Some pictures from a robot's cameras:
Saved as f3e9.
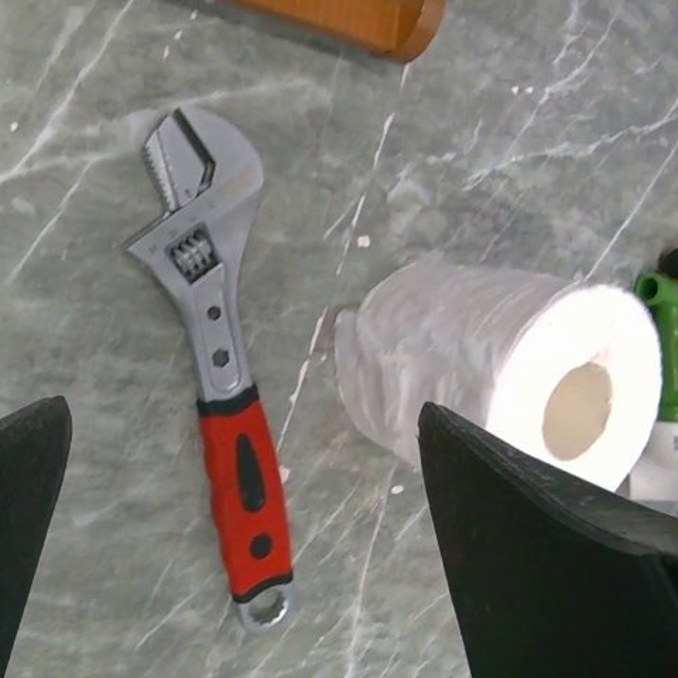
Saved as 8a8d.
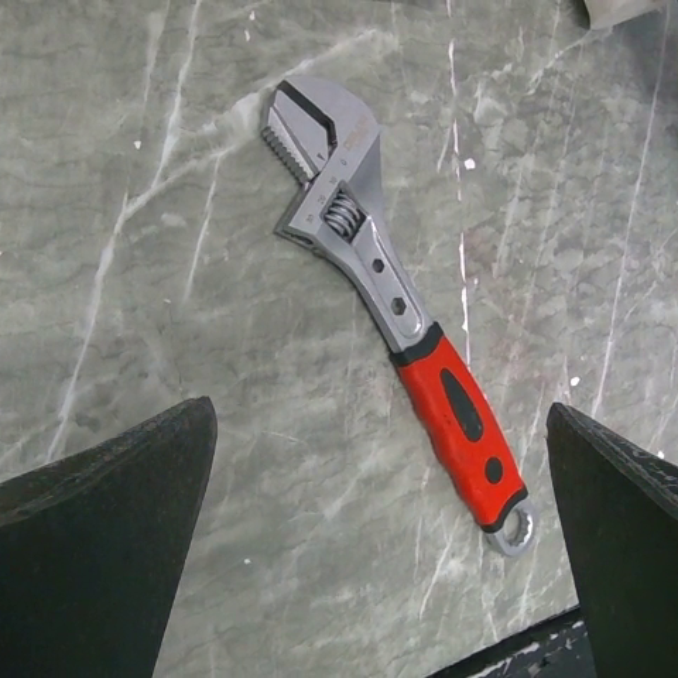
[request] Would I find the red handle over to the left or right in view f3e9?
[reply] left
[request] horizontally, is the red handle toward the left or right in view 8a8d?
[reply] right
